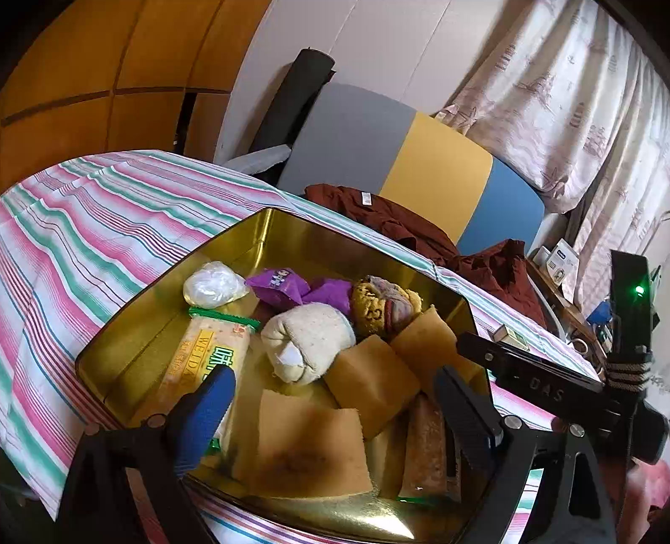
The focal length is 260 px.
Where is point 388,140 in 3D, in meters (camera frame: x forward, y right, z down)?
(0.877, 0.202, -0.504)

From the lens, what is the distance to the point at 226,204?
377mm

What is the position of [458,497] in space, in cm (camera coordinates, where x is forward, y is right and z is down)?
(11.4, 9.0, 15.7)

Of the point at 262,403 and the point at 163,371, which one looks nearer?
the point at 262,403

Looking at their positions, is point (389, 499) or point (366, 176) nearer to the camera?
point (389, 499)

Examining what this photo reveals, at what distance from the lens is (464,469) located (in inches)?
5.33

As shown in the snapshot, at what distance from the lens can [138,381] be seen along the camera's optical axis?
0.430 ft

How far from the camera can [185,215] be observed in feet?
1.026

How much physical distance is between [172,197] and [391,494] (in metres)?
0.461

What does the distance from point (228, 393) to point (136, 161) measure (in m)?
0.582

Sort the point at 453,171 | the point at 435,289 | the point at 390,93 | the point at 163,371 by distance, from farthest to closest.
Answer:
1. the point at 390,93
2. the point at 453,171
3. the point at 435,289
4. the point at 163,371

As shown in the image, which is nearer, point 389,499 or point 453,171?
point 389,499

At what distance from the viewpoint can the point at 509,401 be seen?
25.2 centimetres

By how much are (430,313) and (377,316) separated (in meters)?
0.047

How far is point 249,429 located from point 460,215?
103.2 cm

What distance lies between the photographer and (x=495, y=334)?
35.9 cm

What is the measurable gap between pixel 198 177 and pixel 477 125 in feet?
3.764

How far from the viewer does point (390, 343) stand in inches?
8.51

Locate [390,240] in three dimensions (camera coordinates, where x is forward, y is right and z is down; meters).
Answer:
(0.481, 0.105, -0.060)

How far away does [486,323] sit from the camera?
1.283ft

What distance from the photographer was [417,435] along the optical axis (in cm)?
15.8

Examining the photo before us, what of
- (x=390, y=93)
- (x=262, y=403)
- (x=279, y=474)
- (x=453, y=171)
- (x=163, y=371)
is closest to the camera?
(x=279, y=474)

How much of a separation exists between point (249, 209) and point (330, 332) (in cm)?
28.3
